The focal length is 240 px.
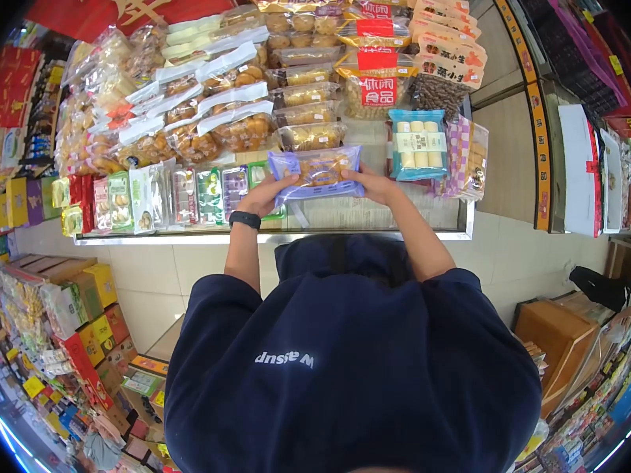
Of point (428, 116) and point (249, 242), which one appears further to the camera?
point (428, 116)

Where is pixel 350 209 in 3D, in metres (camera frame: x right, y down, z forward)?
(0.101, -0.077, 0.687)

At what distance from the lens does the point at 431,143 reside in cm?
51.2

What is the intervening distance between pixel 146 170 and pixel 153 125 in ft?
0.418

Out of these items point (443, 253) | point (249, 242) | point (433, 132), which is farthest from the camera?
point (433, 132)

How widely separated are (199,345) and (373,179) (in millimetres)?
442

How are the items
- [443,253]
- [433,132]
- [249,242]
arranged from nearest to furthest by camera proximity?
[443,253], [249,242], [433,132]

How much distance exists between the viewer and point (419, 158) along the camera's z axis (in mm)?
537

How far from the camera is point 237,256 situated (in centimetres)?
44.0

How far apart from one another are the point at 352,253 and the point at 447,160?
0.363 metres

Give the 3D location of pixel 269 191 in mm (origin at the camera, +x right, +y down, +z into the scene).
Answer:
(-94, -92, 480)

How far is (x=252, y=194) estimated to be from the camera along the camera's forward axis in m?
0.479

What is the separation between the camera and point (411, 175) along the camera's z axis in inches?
21.95

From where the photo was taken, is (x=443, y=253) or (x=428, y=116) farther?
(x=428, y=116)

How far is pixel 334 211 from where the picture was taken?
0.689 m

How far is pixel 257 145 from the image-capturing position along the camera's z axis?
609mm

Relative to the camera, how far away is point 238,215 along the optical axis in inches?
18.40

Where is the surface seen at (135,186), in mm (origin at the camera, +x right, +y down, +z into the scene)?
(-528, -151, 552)

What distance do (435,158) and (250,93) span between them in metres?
0.482

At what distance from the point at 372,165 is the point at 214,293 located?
0.526 metres

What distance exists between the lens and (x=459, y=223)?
2.191 feet

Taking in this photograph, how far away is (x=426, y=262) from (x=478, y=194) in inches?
11.09
